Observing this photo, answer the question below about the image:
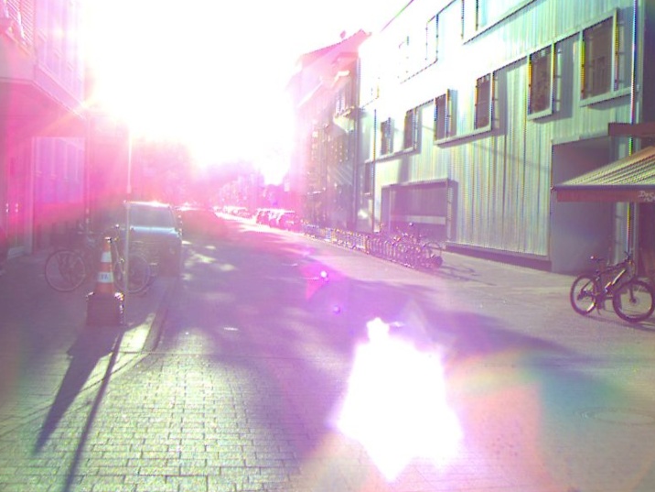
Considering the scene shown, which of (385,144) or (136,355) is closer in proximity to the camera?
(136,355)

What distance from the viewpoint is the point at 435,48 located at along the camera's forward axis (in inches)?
1560

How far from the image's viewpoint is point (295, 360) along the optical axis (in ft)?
31.2

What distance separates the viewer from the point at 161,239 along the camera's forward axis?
66.9 feet

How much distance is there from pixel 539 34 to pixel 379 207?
24899 mm

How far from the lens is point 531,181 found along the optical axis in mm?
28422

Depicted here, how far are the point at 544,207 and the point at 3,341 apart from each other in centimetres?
2039

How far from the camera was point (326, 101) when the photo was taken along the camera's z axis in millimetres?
75789

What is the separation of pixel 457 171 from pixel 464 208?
164 centimetres

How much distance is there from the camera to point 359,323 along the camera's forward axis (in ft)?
44.0

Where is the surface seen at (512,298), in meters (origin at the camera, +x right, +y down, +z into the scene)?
(3.72, 1.00, 18.56)

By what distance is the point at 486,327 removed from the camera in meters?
13.5

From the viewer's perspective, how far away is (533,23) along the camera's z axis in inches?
1120

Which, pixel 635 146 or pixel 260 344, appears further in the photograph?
pixel 635 146

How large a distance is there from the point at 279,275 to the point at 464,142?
15.2 metres

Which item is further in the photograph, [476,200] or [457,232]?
[457,232]

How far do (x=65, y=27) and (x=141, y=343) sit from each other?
2165 centimetres

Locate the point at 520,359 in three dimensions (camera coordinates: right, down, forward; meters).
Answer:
(2.21, 1.24, 10.60)

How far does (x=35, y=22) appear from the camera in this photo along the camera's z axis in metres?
24.7

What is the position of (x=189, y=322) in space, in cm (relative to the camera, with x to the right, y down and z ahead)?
(-192, 101, 1256)

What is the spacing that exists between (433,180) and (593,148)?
14094mm

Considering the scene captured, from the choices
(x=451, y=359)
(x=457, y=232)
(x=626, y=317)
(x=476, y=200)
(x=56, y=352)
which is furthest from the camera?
(x=457, y=232)

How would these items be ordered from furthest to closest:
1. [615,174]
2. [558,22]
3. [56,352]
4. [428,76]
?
[428,76]
[558,22]
[615,174]
[56,352]
